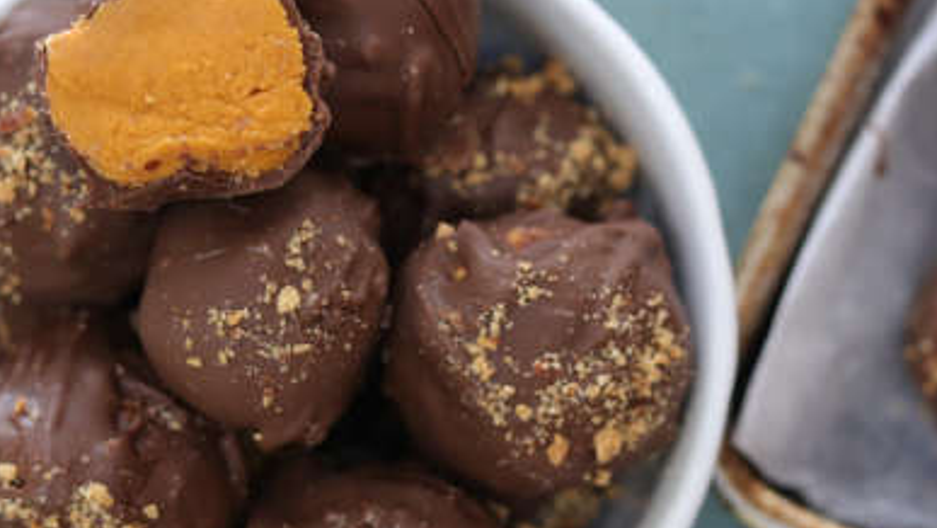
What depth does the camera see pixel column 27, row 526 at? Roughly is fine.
approximately 0.24 m
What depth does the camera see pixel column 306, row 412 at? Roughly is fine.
approximately 0.24 m
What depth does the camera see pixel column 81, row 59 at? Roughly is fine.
approximately 0.22 m
